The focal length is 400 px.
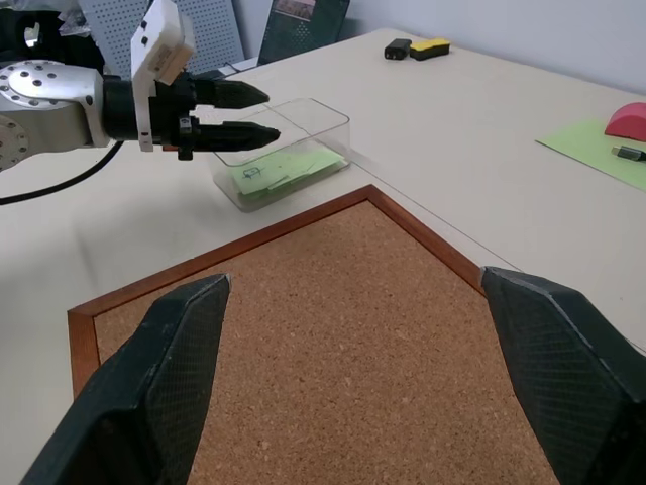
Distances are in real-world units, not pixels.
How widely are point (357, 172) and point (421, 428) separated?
0.29 metres

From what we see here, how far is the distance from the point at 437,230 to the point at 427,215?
2.4 centimetres

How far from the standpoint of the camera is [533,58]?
0.65 meters

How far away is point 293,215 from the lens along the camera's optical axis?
394 millimetres

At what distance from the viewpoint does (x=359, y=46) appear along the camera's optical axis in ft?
2.58

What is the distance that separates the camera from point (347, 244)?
0.34 meters

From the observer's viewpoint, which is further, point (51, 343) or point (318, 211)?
point (318, 211)

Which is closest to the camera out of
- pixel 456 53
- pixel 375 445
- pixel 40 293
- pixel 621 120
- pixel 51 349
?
pixel 375 445

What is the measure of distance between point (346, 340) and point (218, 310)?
0.19 metres

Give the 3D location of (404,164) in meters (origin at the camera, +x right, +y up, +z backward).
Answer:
(0.099, 0.089, -0.449)

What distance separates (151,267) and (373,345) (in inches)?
8.23

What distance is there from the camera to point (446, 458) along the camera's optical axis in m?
0.21

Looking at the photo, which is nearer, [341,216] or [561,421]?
[561,421]

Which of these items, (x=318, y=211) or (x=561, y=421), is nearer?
(x=561, y=421)

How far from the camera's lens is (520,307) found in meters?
0.08

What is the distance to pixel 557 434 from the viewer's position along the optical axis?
70mm

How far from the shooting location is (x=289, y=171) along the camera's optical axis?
1.369ft

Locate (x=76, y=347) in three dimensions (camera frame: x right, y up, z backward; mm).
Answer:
(-176, -76, -290)

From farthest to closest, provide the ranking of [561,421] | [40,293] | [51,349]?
1. [40,293]
2. [51,349]
3. [561,421]

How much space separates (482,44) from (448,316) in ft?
2.08

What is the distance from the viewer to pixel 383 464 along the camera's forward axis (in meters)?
0.21

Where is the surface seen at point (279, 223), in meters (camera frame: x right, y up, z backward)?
(-0.035, 0.018, -0.371)

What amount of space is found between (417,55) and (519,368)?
71.5 cm
